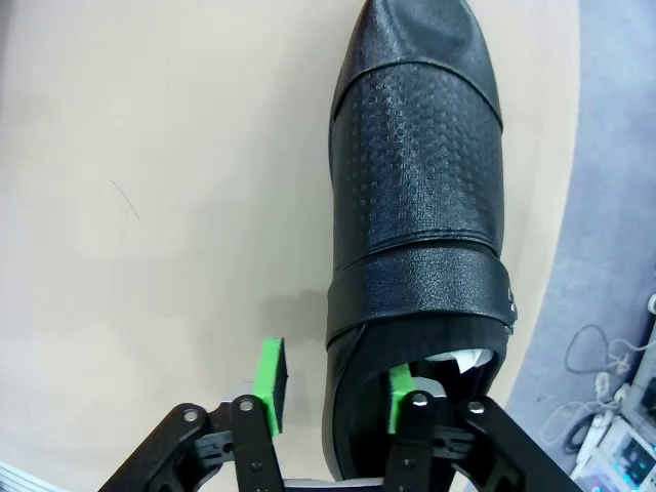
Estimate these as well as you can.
1. Of the point at (x=48, y=131) and the point at (x=367, y=116), which one is farther from the camera?
The point at (x=48, y=131).
2. Is it the case that the point at (x=609, y=83) lies farther from the camera than the point at (x=607, y=423)? Yes or no?
No.
3. Let me know whether the point at (x=105, y=329) is farther from the camera than 12 centimeters. Yes or no?
Yes.
4. Need to know the nearer one: the point at (x=138, y=44) or the point at (x=84, y=237).
The point at (x=138, y=44).
5. I'd like to know the distance between the point at (x=48, y=131) and the point at (x=609, y=83).
160.4 centimeters.
6. Taking depth into account, what's the distance between the point at (x=607, y=423) and the point at (x=367, y=116)?
215.0 centimeters.
7. What's the distance between the point at (x=138, y=44) and the point at (x=105, y=329)?
17.3 centimeters.
